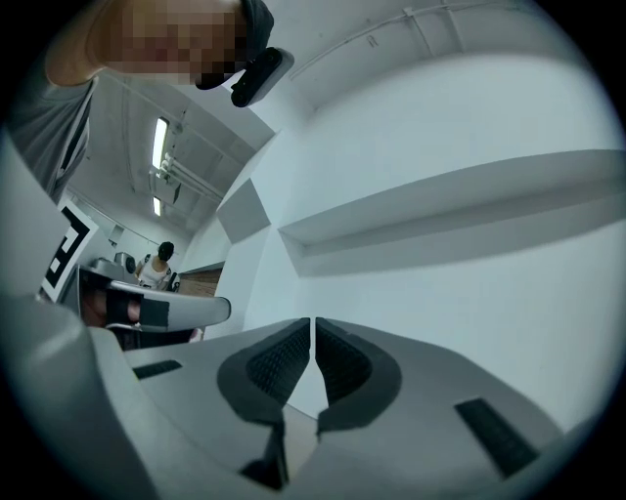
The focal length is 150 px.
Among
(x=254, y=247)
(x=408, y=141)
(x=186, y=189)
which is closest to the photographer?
(x=408, y=141)

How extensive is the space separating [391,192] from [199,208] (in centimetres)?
405.8

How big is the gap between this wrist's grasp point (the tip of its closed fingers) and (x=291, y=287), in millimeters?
474

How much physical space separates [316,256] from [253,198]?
330mm

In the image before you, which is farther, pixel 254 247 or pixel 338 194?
pixel 254 247

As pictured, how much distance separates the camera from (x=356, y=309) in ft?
1.249

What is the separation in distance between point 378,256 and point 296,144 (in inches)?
32.44

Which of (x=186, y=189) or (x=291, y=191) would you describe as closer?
(x=291, y=191)

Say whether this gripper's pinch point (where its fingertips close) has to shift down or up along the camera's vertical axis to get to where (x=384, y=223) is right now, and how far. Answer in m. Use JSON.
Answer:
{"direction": "up", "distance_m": 0.129}

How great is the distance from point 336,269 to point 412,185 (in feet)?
1.061

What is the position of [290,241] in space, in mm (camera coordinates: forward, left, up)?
(605, 98, 24)

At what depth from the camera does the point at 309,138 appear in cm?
81.6

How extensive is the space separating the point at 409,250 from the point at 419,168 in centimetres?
20.4

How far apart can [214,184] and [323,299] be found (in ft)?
9.946

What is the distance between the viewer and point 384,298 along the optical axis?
347mm

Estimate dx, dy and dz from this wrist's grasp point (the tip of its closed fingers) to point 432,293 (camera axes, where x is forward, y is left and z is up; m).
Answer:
(0.172, -0.279, -0.052)

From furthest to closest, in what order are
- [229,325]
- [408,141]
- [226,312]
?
1. [229,325]
2. [408,141]
3. [226,312]

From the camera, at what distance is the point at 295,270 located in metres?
0.593

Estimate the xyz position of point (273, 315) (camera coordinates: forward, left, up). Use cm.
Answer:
(47.6, 14.0, -23.6)

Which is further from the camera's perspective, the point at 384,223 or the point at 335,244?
the point at 335,244

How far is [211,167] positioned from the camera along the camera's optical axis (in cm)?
207.1

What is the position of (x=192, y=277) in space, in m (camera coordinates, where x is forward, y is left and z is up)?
(2.162, 2.145, -0.535)

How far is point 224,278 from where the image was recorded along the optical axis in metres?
0.606

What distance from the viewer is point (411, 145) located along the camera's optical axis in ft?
0.975

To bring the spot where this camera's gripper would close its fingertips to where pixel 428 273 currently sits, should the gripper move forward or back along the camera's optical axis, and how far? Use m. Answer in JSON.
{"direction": "forward", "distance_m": 0.194}

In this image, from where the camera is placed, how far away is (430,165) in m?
0.248

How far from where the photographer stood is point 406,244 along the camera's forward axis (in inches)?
14.35
